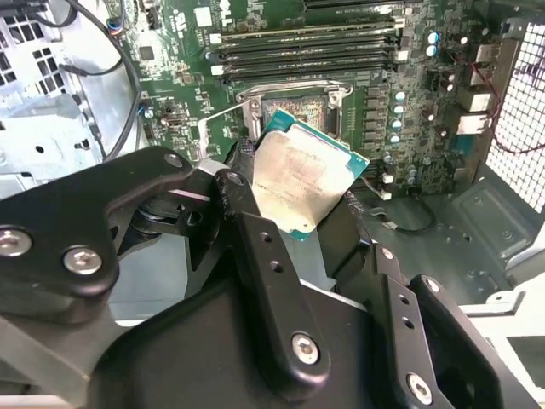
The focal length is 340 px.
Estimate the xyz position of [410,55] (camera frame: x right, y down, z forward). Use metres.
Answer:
(0.116, -0.122, 0.279)

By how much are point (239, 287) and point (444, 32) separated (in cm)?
28.6

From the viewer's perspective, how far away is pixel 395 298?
0.299 ft

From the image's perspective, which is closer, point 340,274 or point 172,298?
point 340,274

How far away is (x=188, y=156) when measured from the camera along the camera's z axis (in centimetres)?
33.6

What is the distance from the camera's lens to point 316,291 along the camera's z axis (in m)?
0.088

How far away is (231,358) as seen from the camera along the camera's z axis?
0.061 metres

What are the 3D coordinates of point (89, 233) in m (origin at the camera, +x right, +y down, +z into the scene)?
(-0.035, 0.006, 0.066)

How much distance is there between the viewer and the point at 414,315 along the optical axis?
88mm

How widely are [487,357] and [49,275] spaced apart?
0.334ft

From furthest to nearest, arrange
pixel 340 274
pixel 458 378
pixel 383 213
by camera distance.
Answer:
pixel 383 213
pixel 340 274
pixel 458 378

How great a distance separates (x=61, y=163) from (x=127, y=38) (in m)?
0.115

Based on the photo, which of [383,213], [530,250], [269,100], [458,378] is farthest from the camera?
[383,213]

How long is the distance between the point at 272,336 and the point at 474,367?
2.41 inches

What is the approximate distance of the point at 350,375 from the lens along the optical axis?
0.069 meters

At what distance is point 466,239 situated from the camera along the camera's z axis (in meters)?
0.280

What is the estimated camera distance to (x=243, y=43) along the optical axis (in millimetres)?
272

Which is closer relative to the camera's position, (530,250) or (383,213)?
(530,250)

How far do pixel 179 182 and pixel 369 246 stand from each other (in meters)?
0.070

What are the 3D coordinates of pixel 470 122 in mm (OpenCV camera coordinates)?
(167, -68, 280)

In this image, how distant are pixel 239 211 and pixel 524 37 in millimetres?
263

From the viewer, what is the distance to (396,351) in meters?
0.073

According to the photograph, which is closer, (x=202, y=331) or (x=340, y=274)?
(x=202, y=331)
